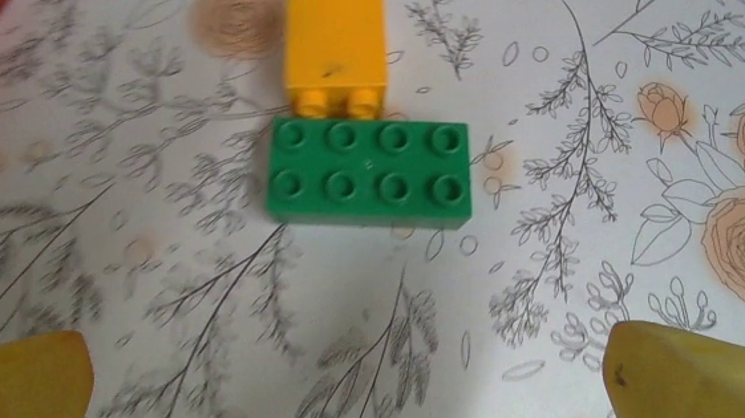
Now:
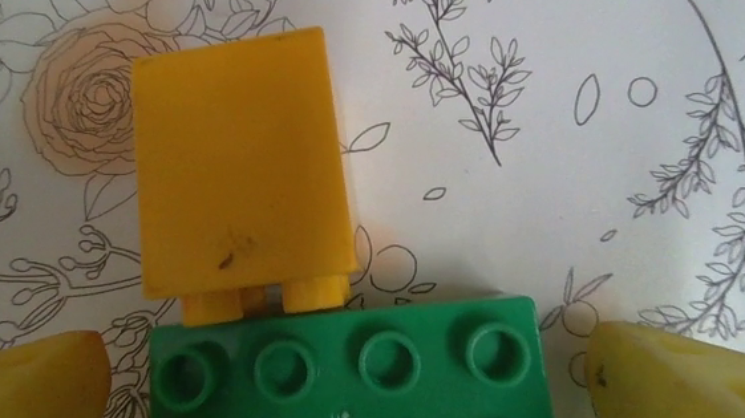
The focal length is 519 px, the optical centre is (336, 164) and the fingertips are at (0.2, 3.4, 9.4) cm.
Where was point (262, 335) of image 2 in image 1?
[334, 121]
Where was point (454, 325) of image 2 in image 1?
[428, 130]
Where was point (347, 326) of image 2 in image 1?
[375, 124]
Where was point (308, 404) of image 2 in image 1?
[353, 154]
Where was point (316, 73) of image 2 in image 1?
[377, 1]
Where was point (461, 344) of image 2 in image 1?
[430, 135]
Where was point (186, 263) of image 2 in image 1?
[307, 74]
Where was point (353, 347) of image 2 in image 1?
[378, 132]
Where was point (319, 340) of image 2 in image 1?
[361, 128]
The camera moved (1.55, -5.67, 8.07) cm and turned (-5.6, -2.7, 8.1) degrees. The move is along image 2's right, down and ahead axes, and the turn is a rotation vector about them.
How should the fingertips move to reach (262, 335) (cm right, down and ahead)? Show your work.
Match in image 1: (334, 121)
Lens distortion: small
With the camera's turn undone = (334, 121) rotated by (5.6, 2.7, -8.1) degrees = (349, 68)
Shift in y = 68 - 335 = -267 px
Pixels from centre = 68 - 164 = -96 px
Depth = (focal length * move down - pixels from centre * move ahead) / shift = (519 * (-5.67) - (-96) * 8.07) / (-267) = (-2942.73 - (-774.72)) / (-267) = -2168.01 / (-267) = 8.1 cm
Right of the camera = (x - centre x) * depth / focal length = (262 - 336) * 8.1 / 519 = -1.2 cm
Down from the camera = (y - centre y) * depth / focal length = (335 - 164) * 8.1 / 519 = 2.7 cm
From the fingertips = (right, down, depth) - fingertips = (-1.2, 2.7, 8.1) - (0.2, 3.4, 9.4) = (-1.4, -0.7, -1.3) cm
If I closed now, would that point be between the fingertips? maybe
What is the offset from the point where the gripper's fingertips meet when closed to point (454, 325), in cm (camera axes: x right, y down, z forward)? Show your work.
Match in image 1: (428, 130)
Lens distortion: small
With the camera's turn undone = (428, 130) rotated by (5.6, 2.7, -8.1) degrees = (445, 63)
Shift in y = 63 - 325 = -262 px
Pixels from centre = 63 - 164 = -101 px
Depth = (focal length * move down - pixels from centre * move ahead) / shift = (519 * (-5.67) - (-101) * 8.07) / (-262) = (-2942.73 - (-815.07)) / (-262) = -2127.66 / (-262) = 8.1 cm
Right of the camera = (x - centre x) * depth / focal length = (454 - 336) * 8.1 / 519 = 1.8 cm
Down from the camera = (y - centre y) * depth / focal length = (325 - 164) * 8.1 / 519 = 2.5 cm
From the fingertips = (right, down, depth) - fingertips = (1.8, 2.5, 8.1) - (0.2, 3.4, 9.4) = (1.6, -0.9, -1.3) cm
If I closed now, would that point be between the fingertips? maybe
